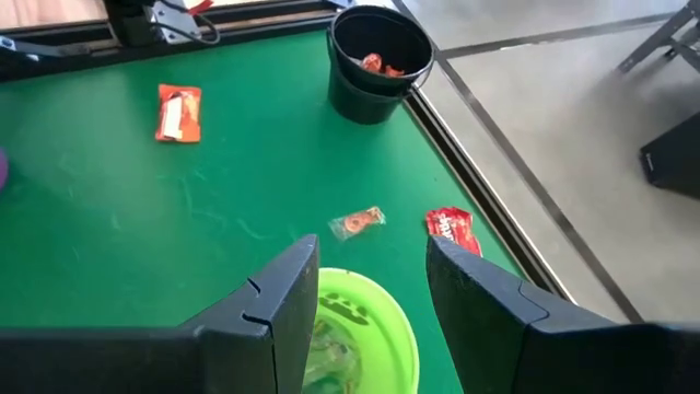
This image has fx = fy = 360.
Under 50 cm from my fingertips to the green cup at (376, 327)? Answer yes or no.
yes

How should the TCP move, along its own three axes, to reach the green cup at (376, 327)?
right by 1.7 cm / down by 17.8 cm / forward by 17.3 cm

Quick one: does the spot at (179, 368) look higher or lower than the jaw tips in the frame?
lower

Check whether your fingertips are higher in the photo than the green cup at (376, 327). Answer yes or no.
yes

